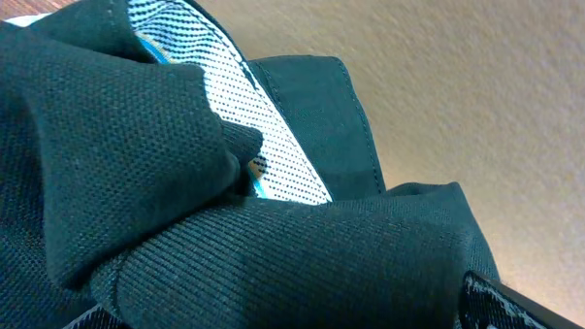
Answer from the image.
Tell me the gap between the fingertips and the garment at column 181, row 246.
roughly 4.3 cm

